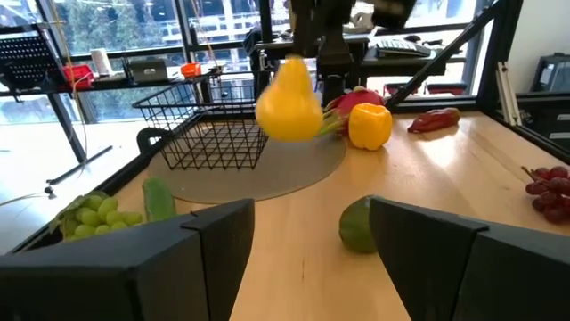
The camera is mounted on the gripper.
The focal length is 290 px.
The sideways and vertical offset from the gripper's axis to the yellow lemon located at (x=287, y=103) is 0.011 m left and 0.009 m up.
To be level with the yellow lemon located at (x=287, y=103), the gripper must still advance 0.220 m.
